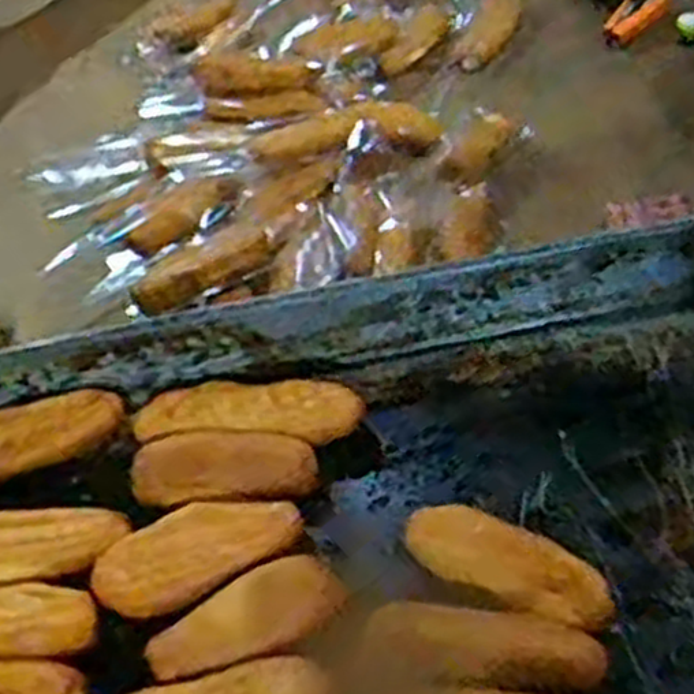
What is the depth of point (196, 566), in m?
0.600
